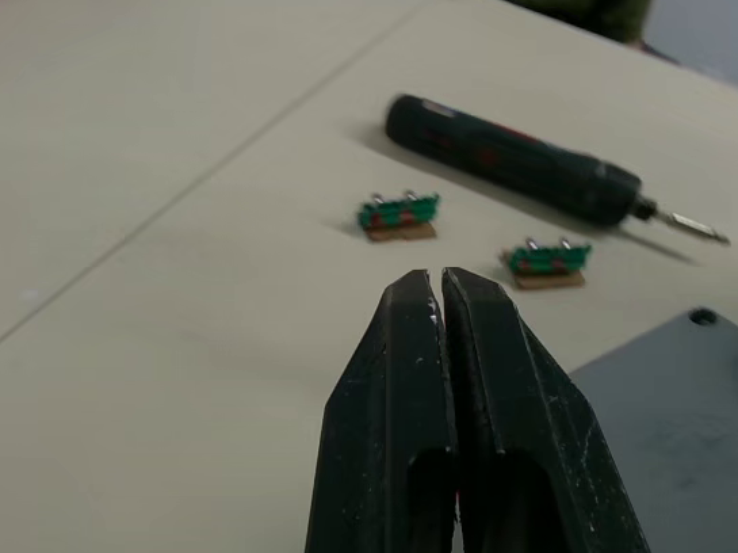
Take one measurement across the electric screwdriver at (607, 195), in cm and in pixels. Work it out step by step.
True span ≈ 24.9 cm
Opposite edges: (391, 109), (728, 244)
Span in the image = √((728 − 391)² + (244 − 109)²) = 363 px
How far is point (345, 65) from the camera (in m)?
0.437
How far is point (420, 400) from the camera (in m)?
0.062
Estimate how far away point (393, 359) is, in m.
0.068
